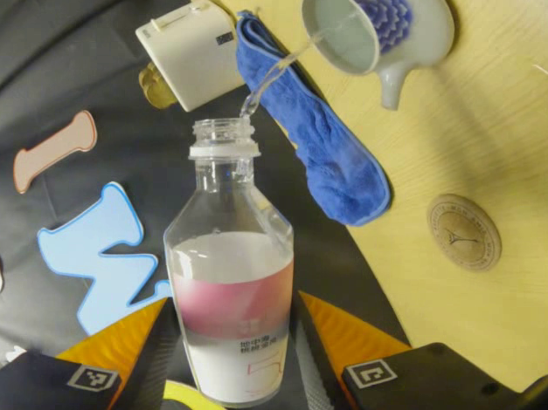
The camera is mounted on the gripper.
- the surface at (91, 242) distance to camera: 48 centimeters
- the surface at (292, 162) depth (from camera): 54 centimeters
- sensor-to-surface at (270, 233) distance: 12 centimeters
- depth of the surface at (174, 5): 44 centimeters
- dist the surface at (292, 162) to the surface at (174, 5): 49 centimeters
